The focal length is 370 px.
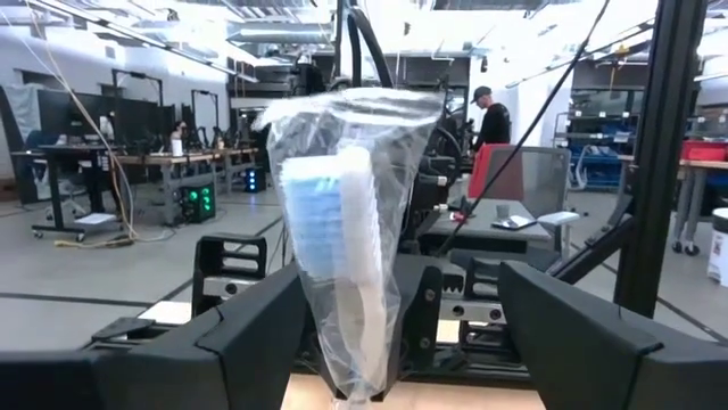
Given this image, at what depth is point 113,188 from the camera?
4.02 meters

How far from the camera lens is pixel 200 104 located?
5.23 m

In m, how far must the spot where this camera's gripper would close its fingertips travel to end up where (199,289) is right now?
0.14

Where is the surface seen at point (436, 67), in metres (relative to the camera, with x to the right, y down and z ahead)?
(1.013, -2.059, 5.377)

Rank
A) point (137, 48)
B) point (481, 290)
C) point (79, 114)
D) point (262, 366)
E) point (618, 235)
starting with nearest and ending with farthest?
point (262, 366) → point (481, 290) → point (618, 235) → point (79, 114) → point (137, 48)

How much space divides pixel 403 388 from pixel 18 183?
5.53 metres

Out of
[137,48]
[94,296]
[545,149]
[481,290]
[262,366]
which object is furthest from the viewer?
[137,48]

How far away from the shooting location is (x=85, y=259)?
319.7cm

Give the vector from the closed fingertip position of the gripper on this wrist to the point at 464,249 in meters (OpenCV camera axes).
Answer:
(0.263, 0.096, 0.920)

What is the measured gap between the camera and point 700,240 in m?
3.91

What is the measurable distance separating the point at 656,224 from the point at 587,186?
20.711 ft

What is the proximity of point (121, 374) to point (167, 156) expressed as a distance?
492.3cm

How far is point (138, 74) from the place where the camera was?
4631mm

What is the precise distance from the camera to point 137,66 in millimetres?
4886

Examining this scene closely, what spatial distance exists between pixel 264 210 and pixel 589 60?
5180 millimetres

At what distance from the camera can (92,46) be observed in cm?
471.3

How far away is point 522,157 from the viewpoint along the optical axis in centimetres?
228.2

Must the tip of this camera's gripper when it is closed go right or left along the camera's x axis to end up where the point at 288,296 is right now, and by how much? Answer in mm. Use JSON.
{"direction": "left", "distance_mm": 29}

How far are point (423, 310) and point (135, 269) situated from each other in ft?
11.32

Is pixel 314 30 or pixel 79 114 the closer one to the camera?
pixel 79 114

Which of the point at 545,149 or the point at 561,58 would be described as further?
the point at 561,58

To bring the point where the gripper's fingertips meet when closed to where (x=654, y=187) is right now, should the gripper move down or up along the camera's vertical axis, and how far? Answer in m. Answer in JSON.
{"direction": "up", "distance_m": 0.044}

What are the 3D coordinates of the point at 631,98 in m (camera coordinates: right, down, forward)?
(3.981, -1.654, 5.481)

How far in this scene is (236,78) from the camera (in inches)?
212.65

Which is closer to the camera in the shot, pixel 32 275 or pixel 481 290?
pixel 481 290

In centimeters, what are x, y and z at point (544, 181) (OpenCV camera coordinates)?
(106.0, -16.1, 219.5)

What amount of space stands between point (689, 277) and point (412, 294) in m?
4.04
